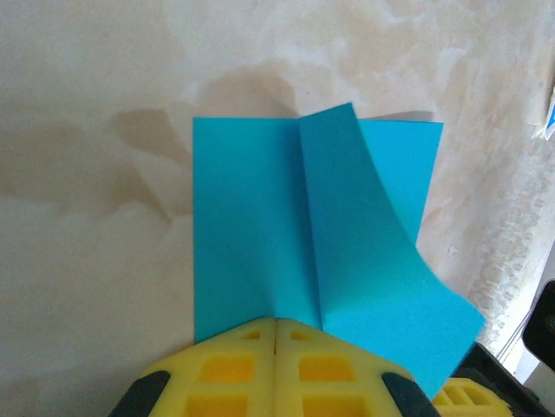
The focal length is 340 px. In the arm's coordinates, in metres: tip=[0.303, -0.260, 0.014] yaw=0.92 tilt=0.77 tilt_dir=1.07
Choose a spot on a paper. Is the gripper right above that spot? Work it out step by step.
Paper: at (307, 225)
Where the gripper would land: (271, 333)
Error right in the picture ≈ 0.011 m
Error up in the picture ≈ 0.031 m
Picture right, in the arm's axes = (cos(yaw), sin(yaw)) = (cos(0.92), sin(0.92)) = (0.606, 0.796)
Picture up, in the arm's axes = (-sin(yaw), cos(yaw)) = (-0.796, 0.606)
Move = error right · picture right + error up · picture up = 0.011 · (0.606, 0.796) + 0.031 · (-0.796, 0.606) = (-0.018, 0.028) m
Goal = tip + move = (0.303, -0.260) + (-0.018, 0.028) = (0.285, -0.232) m
Distance to move = √((-0.018)² + 0.028²) = 0.033 m
Lined up (within 0.02 m)? 0.033 ≥ 0.02, so no
